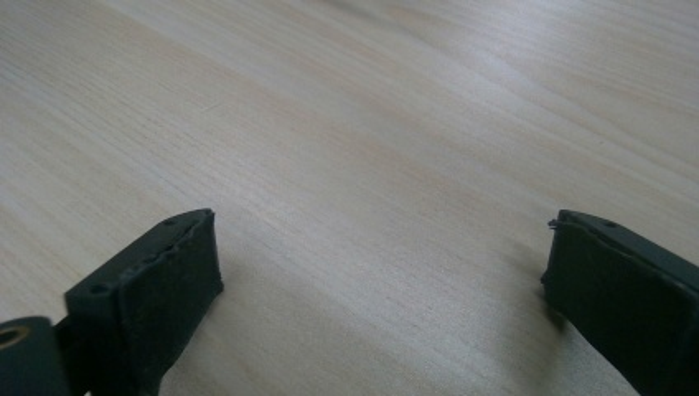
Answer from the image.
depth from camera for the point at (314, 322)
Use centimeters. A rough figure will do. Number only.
9
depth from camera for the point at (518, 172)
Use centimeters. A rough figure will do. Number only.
12
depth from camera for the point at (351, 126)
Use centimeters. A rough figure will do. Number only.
12
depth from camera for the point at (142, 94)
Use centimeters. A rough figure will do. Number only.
13
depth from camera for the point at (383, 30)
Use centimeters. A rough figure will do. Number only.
15
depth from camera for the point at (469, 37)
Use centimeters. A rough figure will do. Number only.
15
